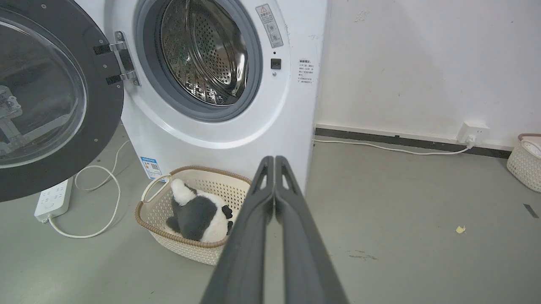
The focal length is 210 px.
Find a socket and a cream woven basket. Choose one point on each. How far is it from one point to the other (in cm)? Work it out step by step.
Socket: pixel (474, 129), depth ≈ 86.3 cm
Cream woven basket: pixel (220, 183), depth ≈ 67.6 cm
Gap across the image ≈ 106.0 cm
Depth gap = 86.3 − 67.6 = 18.7 cm
Distance = √(gap across the image² + depth gap²) = √(106.0² + 18.7²) = 107.6 cm
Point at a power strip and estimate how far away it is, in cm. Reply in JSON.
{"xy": [53, 202], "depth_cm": 73.3}
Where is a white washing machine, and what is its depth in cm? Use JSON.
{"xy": [203, 64], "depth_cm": 82.1}
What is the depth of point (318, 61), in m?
0.413
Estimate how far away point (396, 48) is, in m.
0.808
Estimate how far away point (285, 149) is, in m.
0.554
